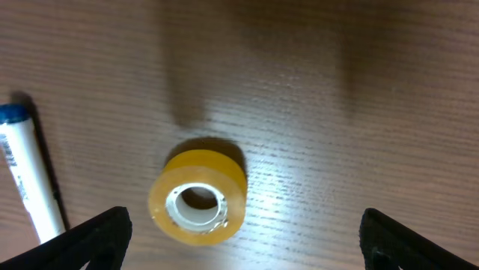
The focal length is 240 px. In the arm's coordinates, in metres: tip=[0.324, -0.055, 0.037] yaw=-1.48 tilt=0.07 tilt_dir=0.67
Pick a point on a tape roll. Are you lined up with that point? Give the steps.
Tape roll: pixel (200, 169)
Going straight down, the gripper lands at: (242, 171)
Gap right in the picture ≈ -0.022 m
Gap up in the picture ≈ 0.005 m
Picture right, in the arm's axes = (cos(yaw), sin(yaw)) = (cos(-1.48), sin(-1.48)) = (0.091, -0.996)
Picture up, in the arm's axes = (-sin(yaw), cos(yaw)) = (0.996, 0.091)
Move = gap right · picture right + gap up · picture up = -0.022 · (0.091, -0.996) + 0.005 · (0.996, 0.091) = (0.003, 0.022) m
Target = tip + move = (0.324, -0.055) + (0.003, 0.022) = (0.327, -0.033) m
Length of the move = √(0.003² + 0.022²) = 0.022 m
Lined up (within 0.02 m)? 0.022 ≥ 0.02, so no
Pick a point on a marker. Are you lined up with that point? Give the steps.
Marker: pixel (25, 163)
Going straight down, the gripper lands at: (242, 171)
Gap right in the picture ≈ -0.121 m
Gap up in the picture ≈ 0.001 m
Picture right, in the arm's axes = (cos(yaw), sin(yaw)) = (cos(-1.48), sin(-1.48)) = (0.091, -0.996)
Picture up, in the arm's axes = (-sin(yaw), cos(yaw)) = (0.996, 0.091)
Move = gap right · picture right + gap up · picture up = -0.121 · (0.091, -0.996) + 0.001 · (0.996, 0.091) = (-0.010, 0.121) m
Target = tip + move = (0.324, -0.055) + (-0.010, 0.121) = (0.314, 0.066) m
Length of the move = √((-0.010)² + 0.121²) = 0.121 m
Lined up (within 0.02 m)? 0.121 ≥ 0.02, so no
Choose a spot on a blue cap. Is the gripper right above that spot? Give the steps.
Blue cap: pixel (13, 113)
Going straight down, the gripper lands at: (242, 171)
Gap right in the picture ≈ -0.120 m
Gap up in the picture ≈ 0.030 m
Picture right, in the arm's axes = (cos(yaw), sin(yaw)) = (cos(-1.48), sin(-1.48)) = (0.091, -0.996)
Picture up, in the arm's axes = (-sin(yaw), cos(yaw)) = (0.996, 0.091)
Move = gap right · picture right + gap up · picture up = -0.120 · (0.091, -0.996) + 0.030 · (0.996, 0.091) = (0.019, 0.122) m
Target = tip + move = (0.324, -0.055) + (0.019, 0.122) = (0.343, 0.067) m
Length of the move = √(0.019² + 0.122²) = 0.123 m
Lined up (within 0.02 m)? 0.123 ≥ 0.02, so no
